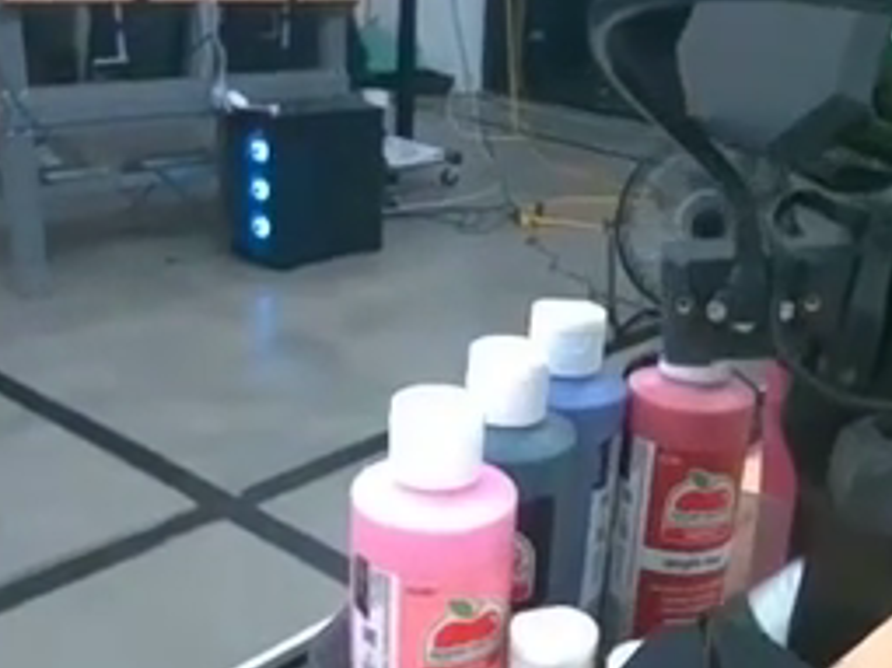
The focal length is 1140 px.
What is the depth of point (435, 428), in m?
0.32
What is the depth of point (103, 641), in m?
1.83
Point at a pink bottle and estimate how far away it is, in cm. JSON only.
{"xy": [428, 498], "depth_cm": 32.6}
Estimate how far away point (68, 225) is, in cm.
376.2
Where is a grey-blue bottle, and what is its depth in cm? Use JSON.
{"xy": [536, 456], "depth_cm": 37.0}
